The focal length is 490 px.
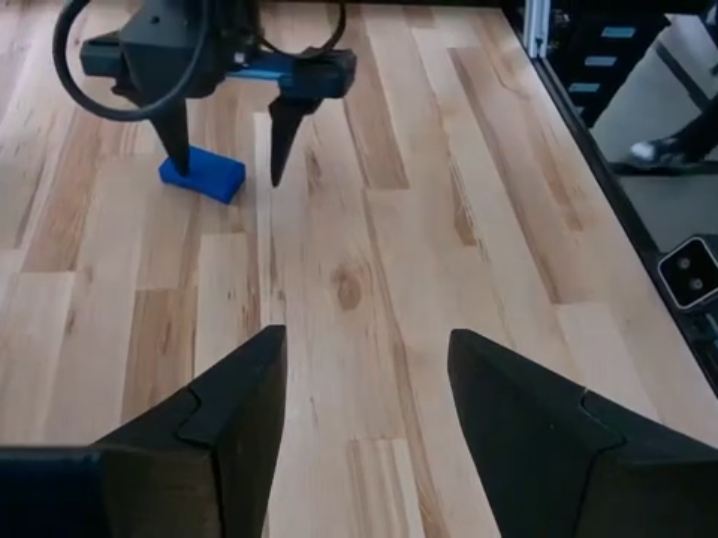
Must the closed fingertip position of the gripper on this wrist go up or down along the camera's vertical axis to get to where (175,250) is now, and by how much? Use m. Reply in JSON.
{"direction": "up", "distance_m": 0.034}

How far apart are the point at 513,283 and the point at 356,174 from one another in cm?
16.0

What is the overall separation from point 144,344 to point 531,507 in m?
0.293

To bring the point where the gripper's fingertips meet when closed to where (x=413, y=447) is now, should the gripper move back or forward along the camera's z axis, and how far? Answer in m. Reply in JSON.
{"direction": "forward", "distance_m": 0.194}

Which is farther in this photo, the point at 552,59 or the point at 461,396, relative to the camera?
the point at 552,59

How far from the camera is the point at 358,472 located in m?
0.290

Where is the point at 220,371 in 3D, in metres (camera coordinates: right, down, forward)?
(-0.024, 0.017, 0.081)

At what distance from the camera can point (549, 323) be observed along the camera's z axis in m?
0.370

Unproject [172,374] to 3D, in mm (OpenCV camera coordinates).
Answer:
(-121, 68, 305)

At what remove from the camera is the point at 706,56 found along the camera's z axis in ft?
7.761

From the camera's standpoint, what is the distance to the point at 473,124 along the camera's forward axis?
0.489 metres

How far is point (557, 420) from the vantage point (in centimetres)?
6.8

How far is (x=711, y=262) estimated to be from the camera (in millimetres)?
361

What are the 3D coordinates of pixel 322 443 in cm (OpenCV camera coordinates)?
(-2.3, 10.7, 29.6)

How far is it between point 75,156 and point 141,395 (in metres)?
0.227

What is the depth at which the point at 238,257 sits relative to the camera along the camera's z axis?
0.362 metres

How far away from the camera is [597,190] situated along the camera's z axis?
0.460 meters

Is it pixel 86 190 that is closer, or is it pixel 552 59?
pixel 86 190

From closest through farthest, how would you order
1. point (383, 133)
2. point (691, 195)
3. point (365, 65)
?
point (383, 133), point (365, 65), point (691, 195)

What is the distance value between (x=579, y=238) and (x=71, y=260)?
1.332ft

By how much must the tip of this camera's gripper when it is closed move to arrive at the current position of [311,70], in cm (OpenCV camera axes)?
(-3.2, -14.3, 19.0)

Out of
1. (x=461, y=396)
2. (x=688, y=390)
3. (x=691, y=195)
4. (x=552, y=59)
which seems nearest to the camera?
(x=461, y=396)

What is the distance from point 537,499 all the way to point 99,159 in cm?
42.7

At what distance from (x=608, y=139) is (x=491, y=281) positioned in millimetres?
1826

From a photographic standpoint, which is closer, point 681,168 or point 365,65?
point 365,65

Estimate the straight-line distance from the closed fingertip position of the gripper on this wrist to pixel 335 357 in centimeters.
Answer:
22.4

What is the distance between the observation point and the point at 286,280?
0.358 metres
